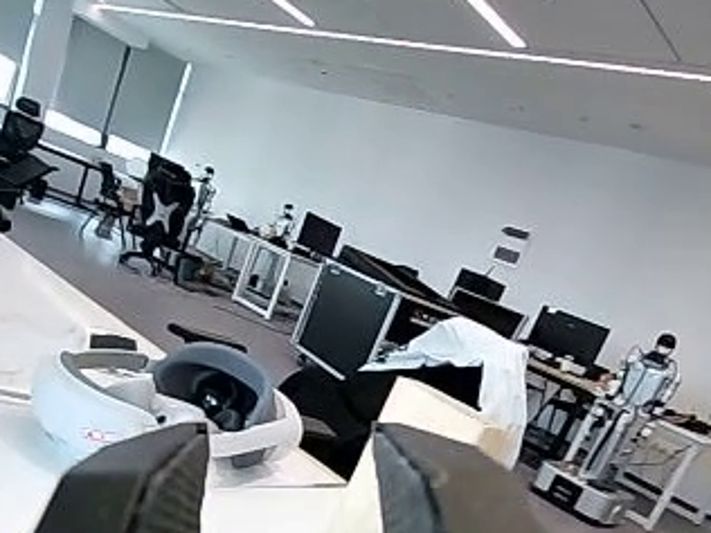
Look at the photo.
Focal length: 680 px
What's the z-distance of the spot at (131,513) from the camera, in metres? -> The distance between the lens and the spot at (131,513) is 0.067 metres.
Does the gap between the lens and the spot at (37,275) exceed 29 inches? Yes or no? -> Yes.
